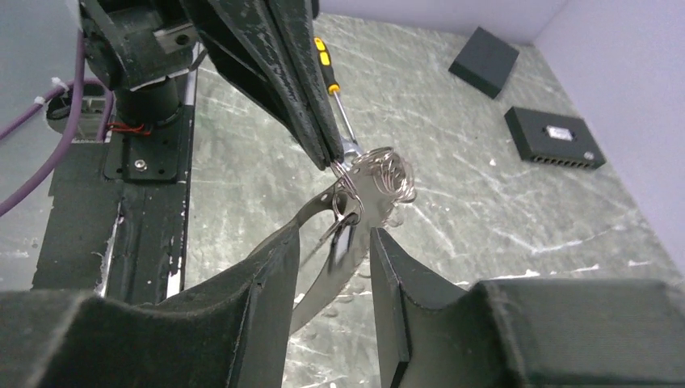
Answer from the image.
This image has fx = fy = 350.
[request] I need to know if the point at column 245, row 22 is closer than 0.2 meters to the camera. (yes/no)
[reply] Yes.
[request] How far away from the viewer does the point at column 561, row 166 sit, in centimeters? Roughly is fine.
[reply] It's about 59 centimeters away.
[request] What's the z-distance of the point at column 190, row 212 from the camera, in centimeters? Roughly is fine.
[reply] I'd estimate 38 centimeters.
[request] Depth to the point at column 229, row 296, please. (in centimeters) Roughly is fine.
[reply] Roughly 8 centimeters.
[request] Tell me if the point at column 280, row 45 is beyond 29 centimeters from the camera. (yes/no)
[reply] No.
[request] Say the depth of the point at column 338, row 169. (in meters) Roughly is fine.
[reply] About 0.15 meters.
